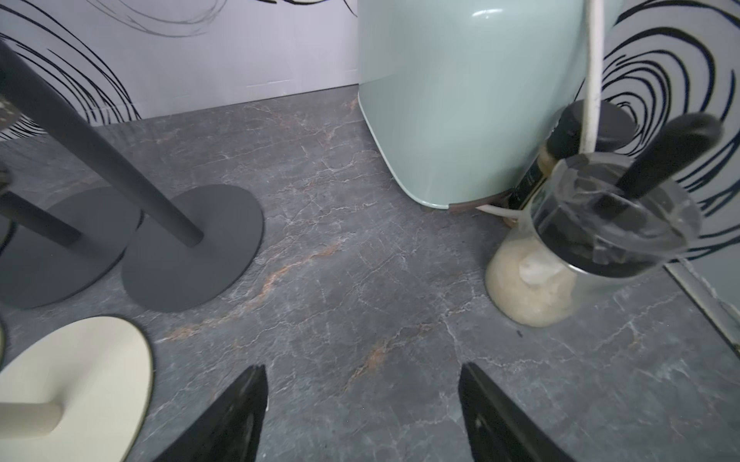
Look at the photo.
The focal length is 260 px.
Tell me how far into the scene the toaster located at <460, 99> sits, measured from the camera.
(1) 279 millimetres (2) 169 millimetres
(2) 169 millimetres
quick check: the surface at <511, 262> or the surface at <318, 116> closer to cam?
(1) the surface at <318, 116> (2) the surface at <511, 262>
(2) the surface at <511, 262>
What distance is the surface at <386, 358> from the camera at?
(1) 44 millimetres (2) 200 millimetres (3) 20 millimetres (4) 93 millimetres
(2) 200 millimetres
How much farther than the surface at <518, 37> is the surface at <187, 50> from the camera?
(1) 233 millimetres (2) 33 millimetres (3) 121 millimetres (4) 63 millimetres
(1) 233 millimetres
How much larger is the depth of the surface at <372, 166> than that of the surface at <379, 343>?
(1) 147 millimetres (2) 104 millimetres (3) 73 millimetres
(2) 104 millimetres
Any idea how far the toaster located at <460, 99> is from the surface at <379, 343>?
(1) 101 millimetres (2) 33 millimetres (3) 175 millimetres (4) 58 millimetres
(3) 175 millimetres
